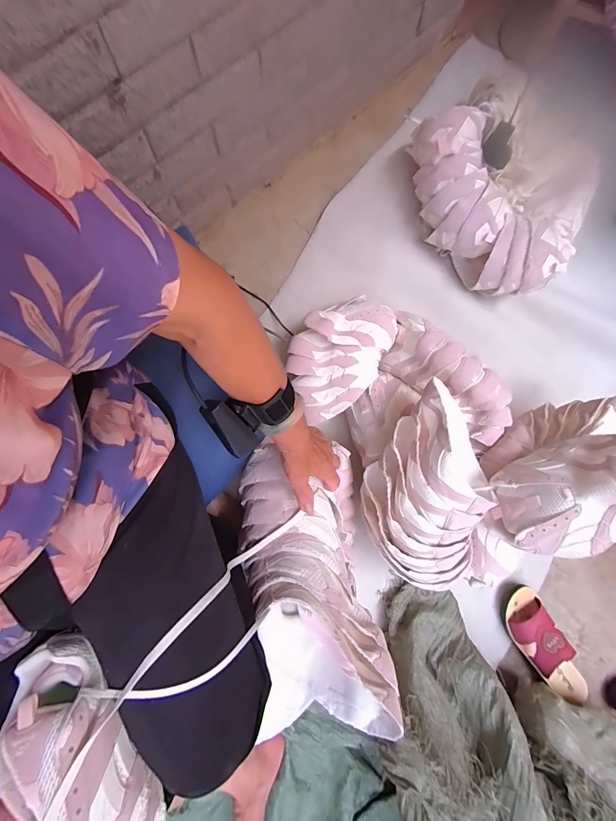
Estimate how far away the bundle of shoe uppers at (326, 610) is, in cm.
47.1
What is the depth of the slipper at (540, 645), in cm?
65.9
